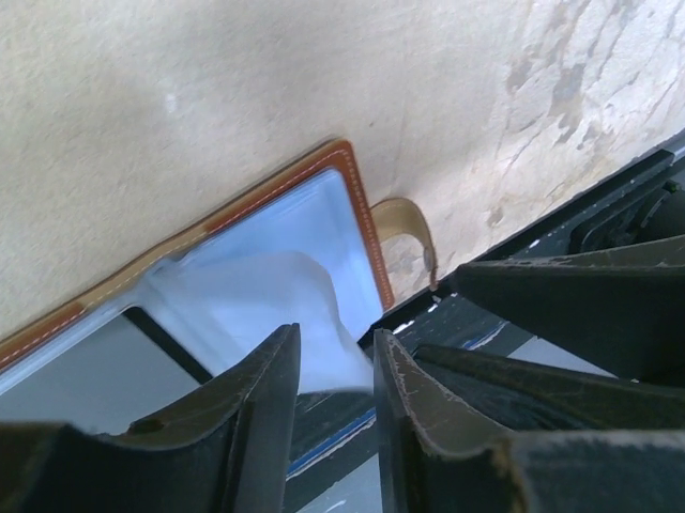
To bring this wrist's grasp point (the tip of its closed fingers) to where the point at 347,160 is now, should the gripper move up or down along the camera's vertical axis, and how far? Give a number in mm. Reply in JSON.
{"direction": "up", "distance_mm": 60}

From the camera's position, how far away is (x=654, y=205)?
35.0 cm

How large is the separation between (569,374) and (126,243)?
13.3 cm

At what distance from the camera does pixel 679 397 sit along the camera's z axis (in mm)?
99

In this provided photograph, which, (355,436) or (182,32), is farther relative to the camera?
(355,436)

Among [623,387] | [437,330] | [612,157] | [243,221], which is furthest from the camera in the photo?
[612,157]

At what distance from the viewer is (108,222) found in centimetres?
13.6

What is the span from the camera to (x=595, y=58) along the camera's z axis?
232 mm

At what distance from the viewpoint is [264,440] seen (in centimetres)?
8.7

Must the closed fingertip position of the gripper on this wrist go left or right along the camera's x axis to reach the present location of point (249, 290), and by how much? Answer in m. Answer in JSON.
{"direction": "left", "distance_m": 0.031}

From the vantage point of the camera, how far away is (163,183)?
13.9 centimetres

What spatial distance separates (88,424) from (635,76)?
12.97 inches

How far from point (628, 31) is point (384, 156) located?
166mm

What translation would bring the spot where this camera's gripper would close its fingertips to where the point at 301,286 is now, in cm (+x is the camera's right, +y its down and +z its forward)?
(-1.4, -1.4, 3.2)

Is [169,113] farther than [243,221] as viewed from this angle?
No

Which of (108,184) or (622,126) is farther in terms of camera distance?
(622,126)

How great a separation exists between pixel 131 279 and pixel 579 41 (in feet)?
0.738

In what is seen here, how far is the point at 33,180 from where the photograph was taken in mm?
119

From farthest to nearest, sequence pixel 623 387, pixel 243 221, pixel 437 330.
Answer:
1. pixel 437 330
2. pixel 243 221
3. pixel 623 387

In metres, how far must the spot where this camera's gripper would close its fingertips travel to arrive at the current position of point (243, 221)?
0.048

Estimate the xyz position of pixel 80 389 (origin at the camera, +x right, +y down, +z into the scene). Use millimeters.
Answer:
(-86, 44, 153)

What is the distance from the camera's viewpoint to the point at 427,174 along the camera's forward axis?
0.675ft

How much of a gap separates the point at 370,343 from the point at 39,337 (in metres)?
0.150

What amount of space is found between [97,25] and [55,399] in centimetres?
11.3

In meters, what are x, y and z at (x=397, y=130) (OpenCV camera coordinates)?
(0.022, -0.050, 0.181)

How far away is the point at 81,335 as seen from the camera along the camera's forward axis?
14.2cm

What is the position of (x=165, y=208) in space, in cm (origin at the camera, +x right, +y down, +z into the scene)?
(-5.4, -1.5, 14.4)
